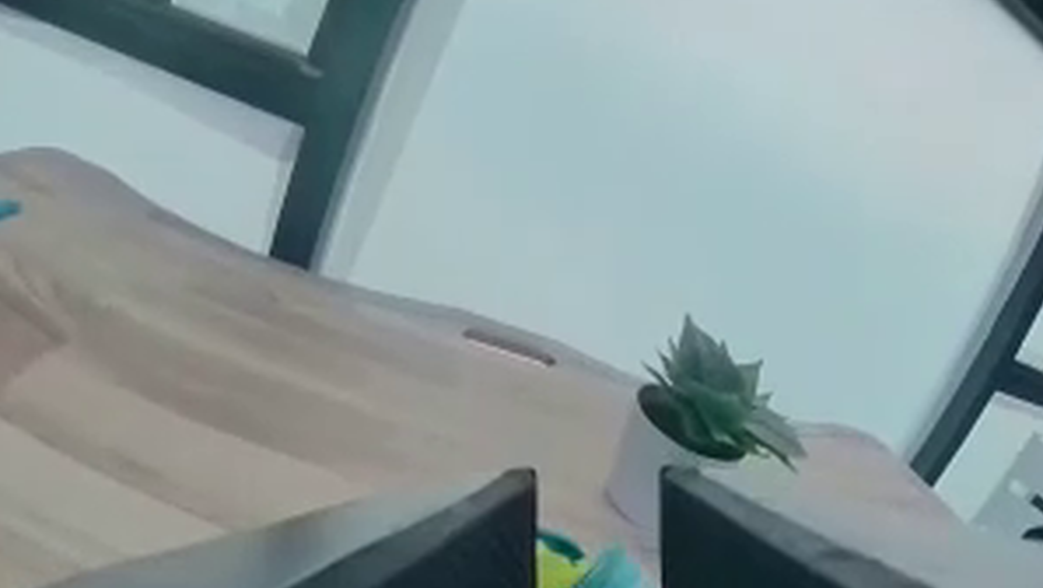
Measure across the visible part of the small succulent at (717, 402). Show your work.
Physical size ~ 13.9 cm
Edge pixels: (659, 365), (798, 453)
Size in pixels = sqrt((798 - 659)**2 + (453 - 365)**2) = 165 px
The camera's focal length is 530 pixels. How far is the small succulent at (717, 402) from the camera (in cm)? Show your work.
Depth = focal length * physical size / size in pixels = 530 * 13.9 / 165 = 44.6 cm
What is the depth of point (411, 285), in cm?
98.8
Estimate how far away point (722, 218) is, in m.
1.05
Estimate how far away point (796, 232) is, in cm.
109.2
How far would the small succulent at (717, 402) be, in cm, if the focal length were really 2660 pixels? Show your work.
Depth = focal length * physical size / size in pixels = 2660 * 13.9 / 165 = 224.1 cm
